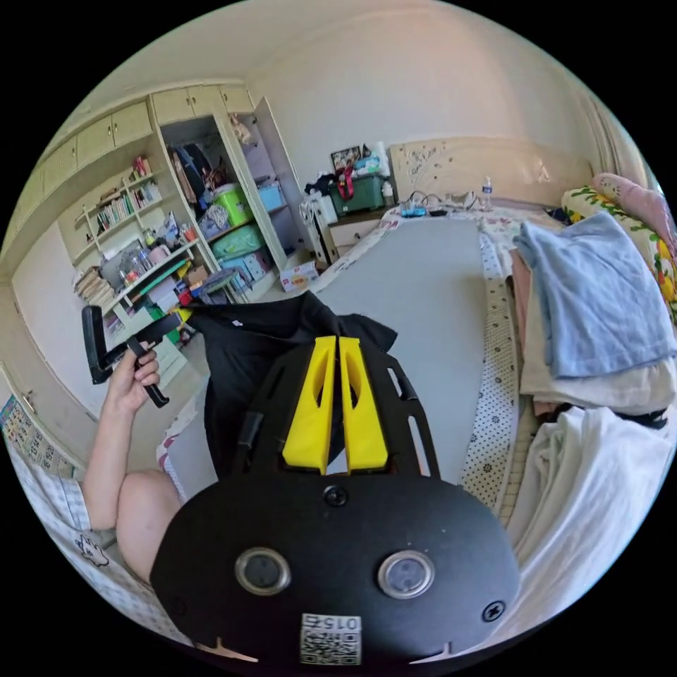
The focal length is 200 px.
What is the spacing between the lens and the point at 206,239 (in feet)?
7.73

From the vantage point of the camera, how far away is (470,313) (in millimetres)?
524

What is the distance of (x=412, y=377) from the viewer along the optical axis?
1.420 ft

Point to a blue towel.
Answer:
(592, 304)

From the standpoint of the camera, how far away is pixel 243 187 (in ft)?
7.37

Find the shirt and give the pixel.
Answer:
(242,352)

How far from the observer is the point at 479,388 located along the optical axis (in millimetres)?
357

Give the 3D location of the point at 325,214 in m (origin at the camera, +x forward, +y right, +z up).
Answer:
(2.465, -0.211, 1.789)

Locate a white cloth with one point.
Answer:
(599,479)

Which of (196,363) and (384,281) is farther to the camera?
(196,363)

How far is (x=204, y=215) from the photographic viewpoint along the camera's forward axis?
226.6cm

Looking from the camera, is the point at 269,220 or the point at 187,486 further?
the point at 269,220

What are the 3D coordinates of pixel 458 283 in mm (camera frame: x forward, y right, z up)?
(649, 438, 218)

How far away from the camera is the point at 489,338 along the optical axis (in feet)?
1.45

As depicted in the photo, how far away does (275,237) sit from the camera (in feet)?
10.12

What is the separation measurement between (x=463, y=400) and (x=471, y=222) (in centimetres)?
163.4

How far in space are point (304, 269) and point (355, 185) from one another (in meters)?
1.41

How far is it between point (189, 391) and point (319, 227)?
2.80 metres

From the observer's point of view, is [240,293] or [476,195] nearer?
[476,195]

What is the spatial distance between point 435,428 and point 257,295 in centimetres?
339.3
